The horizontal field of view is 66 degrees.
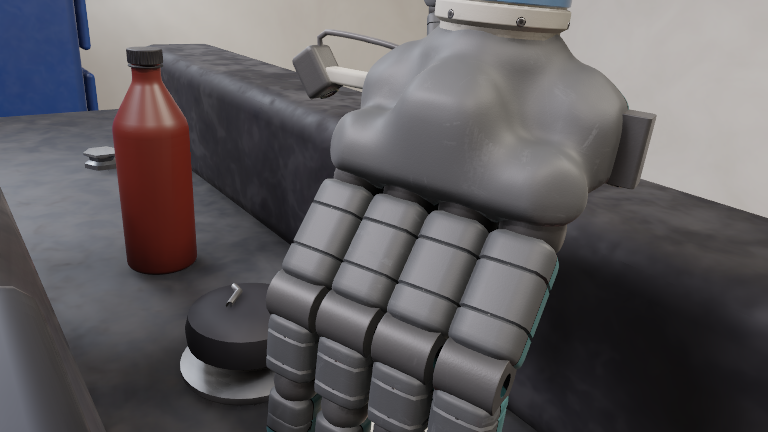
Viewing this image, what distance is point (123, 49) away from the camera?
8.466 ft

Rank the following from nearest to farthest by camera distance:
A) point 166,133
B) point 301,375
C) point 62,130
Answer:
point 301,375 < point 166,133 < point 62,130

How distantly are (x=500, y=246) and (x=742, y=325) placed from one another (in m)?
0.174

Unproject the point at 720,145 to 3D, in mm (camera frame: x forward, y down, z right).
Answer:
(3096, -370, 1768)

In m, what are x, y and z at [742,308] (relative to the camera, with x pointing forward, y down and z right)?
(0.316, 0.050, 0.192)

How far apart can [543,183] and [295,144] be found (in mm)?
481

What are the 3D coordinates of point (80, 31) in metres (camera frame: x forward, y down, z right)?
(1.464, -0.458, -0.754)

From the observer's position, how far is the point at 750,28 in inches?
113.66

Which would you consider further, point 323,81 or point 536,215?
point 323,81

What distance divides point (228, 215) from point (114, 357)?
0.336 meters

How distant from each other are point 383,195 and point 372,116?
36 mm

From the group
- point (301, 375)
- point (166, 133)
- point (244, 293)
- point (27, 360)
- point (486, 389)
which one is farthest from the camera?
point (166, 133)

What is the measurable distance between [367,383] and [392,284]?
0.147 feet

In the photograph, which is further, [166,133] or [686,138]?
[686,138]

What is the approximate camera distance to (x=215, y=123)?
0.850 meters

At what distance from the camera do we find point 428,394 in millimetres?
237

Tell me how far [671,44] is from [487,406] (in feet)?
11.488

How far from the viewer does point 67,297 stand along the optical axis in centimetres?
59.9

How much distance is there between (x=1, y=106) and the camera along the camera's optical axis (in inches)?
53.56

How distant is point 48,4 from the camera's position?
4.429ft

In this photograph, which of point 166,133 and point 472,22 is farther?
point 166,133

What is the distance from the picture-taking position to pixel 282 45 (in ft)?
9.925

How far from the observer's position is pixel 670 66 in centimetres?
323.0
